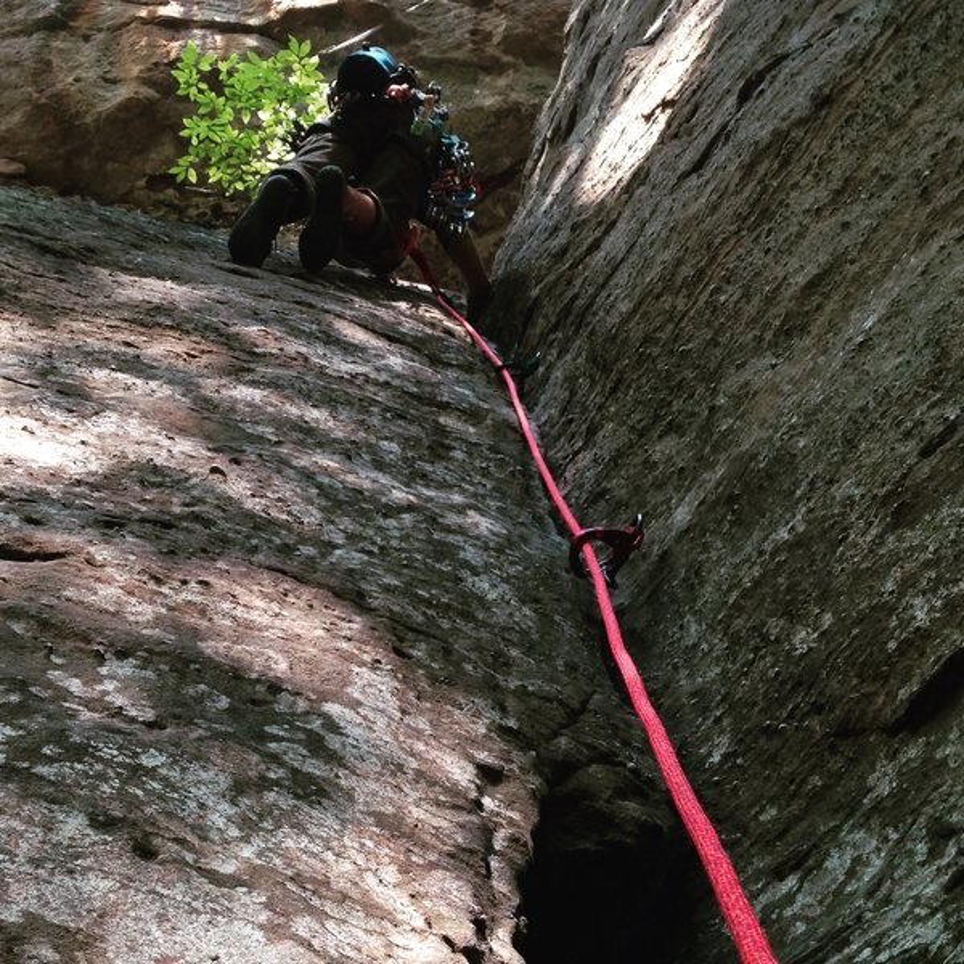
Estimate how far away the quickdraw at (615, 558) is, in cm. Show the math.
Opposite edges: (569, 544), (642, 544)
Real size ~ 19.9 cm
Apparent size = 642 - 569 = 73 px
Focal length ~ 1100 px
Distance from the camera = focal length * real size / apparent size = 1100 * 19.9 / 73 = 299.9 cm
